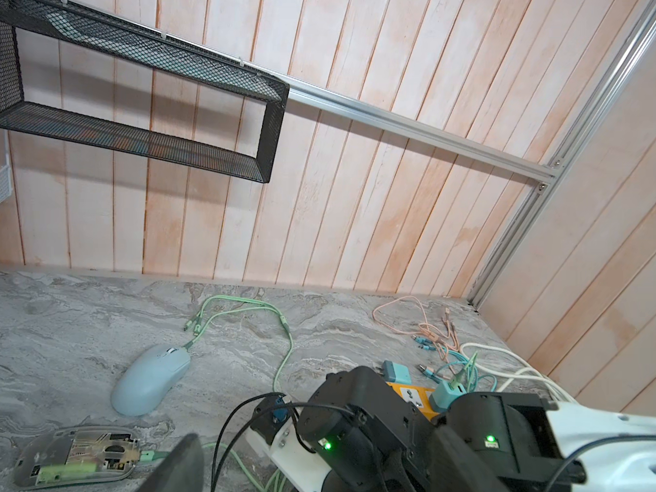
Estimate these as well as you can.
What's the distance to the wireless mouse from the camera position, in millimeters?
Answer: 437 millimeters
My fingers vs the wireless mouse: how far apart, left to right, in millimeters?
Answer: Left by 207 millimeters
